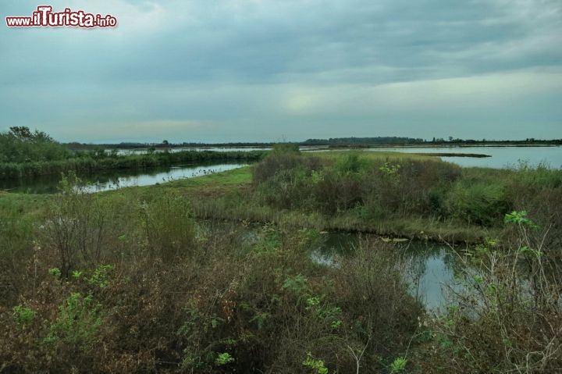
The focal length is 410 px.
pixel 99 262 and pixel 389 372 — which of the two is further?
pixel 99 262

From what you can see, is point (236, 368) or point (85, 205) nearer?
point (236, 368)

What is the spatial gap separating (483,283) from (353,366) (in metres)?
1.64

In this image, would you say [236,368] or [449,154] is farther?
[449,154]

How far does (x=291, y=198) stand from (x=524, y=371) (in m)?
16.8

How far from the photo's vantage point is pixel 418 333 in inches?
192

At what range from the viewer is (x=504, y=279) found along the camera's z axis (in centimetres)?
319

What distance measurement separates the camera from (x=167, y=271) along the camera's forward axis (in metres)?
4.87

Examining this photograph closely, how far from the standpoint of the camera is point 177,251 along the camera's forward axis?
20.1 feet

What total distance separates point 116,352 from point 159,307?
0.56 m

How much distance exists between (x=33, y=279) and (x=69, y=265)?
0.93 m

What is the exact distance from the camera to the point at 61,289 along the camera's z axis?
4074 mm

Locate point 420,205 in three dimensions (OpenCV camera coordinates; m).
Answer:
(5.86, 0.79, 17.06)

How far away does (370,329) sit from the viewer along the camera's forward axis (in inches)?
188

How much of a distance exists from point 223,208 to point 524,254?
51.2 ft

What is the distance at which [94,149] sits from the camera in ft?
219

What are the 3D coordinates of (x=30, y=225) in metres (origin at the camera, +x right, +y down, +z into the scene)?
(-4.04, 0.62, 6.55)

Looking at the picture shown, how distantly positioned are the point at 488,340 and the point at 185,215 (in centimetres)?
499

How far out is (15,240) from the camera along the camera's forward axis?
6086mm

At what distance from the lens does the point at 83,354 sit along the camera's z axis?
3.44m

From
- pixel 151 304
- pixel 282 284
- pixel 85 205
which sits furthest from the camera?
pixel 85 205

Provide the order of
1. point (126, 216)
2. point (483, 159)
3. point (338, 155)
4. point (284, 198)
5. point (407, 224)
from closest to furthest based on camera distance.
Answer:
1. point (126, 216)
2. point (407, 224)
3. point (284, 198)
4. point (338, 155)
5. point (483, 159)

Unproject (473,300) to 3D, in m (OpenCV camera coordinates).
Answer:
(1.64, 0.96, 3.46)
